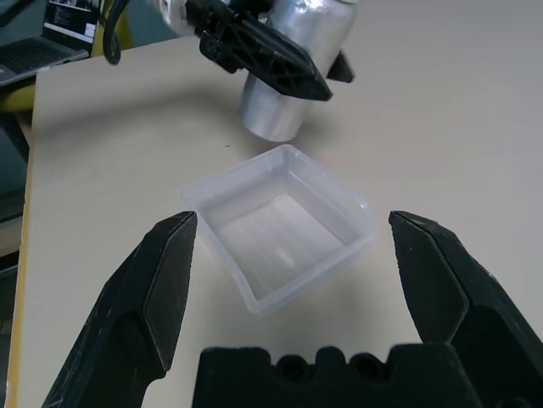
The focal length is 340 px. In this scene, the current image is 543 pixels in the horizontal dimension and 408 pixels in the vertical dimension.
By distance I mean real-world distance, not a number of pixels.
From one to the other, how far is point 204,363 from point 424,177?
0.26 meters

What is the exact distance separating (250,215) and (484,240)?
6.25 inches

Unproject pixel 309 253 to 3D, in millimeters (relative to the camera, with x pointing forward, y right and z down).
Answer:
(221, 29, 32)

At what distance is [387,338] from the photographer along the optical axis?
176 millimetres

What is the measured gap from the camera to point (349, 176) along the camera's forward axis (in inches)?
10.98

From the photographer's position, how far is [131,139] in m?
0.36

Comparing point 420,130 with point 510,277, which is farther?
point 420,130

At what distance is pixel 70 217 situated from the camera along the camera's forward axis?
0.900 feet

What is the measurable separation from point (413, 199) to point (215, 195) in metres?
0.15

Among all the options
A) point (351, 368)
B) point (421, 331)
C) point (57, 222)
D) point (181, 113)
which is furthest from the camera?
point (181, 113)

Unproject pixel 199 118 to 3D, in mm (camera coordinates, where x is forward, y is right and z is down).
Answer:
(389, -76, -101)

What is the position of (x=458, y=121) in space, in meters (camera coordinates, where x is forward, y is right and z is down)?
(0.328, 0.192, -0.083)

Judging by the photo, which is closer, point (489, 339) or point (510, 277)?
point (489, 339)

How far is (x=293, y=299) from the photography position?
0.644 ft

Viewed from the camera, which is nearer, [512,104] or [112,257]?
[112,257]

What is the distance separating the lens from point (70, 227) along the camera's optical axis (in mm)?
265

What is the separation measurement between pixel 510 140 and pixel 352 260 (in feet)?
0.68

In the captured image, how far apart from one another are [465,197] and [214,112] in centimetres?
27.8

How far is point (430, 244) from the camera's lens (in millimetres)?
95

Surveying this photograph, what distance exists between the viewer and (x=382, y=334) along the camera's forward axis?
0.18 meters

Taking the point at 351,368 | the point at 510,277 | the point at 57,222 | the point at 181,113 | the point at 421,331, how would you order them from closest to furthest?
the point at 351,368 < the point at 421,331 < the point at 510,277 < the point at 57,222 < the point at 181,113

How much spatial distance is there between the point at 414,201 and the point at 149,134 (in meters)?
0.28

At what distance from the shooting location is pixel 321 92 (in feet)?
0.77
